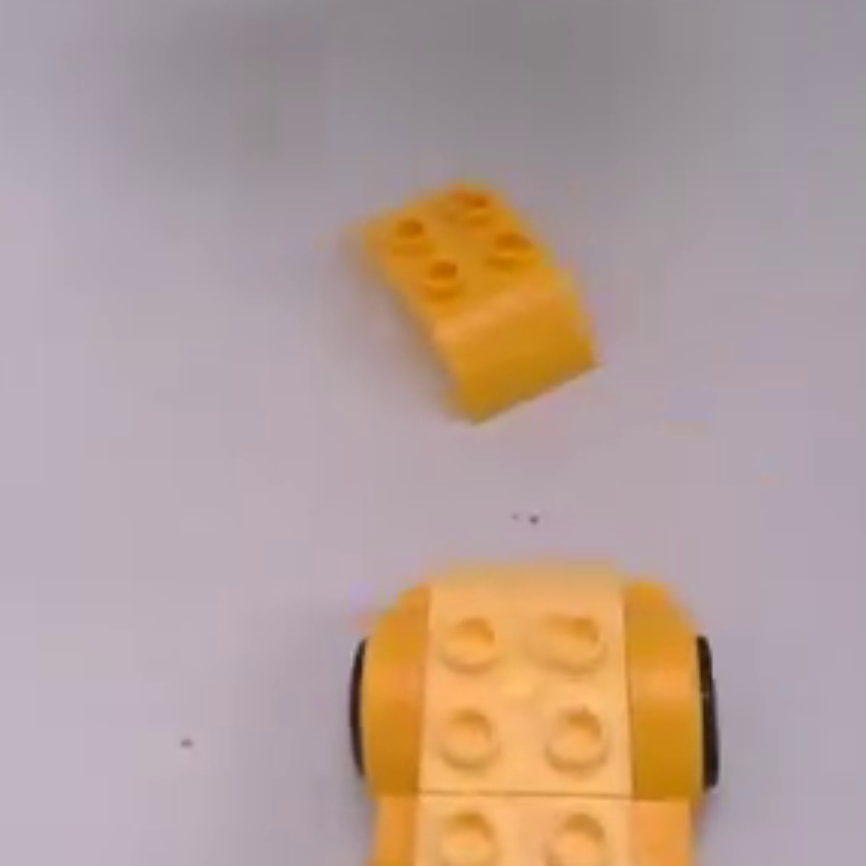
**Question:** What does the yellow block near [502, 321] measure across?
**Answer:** About 3cm.

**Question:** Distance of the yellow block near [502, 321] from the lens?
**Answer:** About 25cm.

